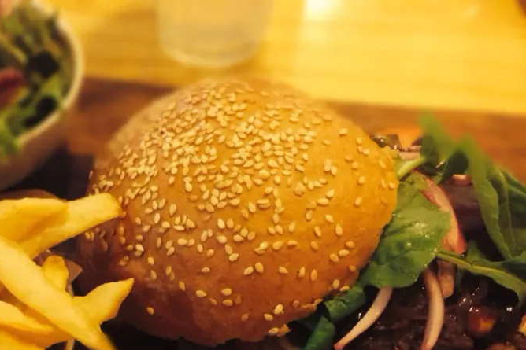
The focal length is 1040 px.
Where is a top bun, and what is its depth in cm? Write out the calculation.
Pixel: (235, 211)
Endpoints: (79, 258), (391, 161)
Apparent span = sqrt((391 - 79)^2 + (258 - 161)^2) = 327 px
True span ≈ 11.6 cm
Depth = focal length * true span / apparent span = 1040 * 11.6 / 327 = 36.9 cm
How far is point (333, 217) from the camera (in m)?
0.360
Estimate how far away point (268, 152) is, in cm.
36.9
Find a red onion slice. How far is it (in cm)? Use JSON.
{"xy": [433, 313], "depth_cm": 36.6}
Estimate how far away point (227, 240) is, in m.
0.362
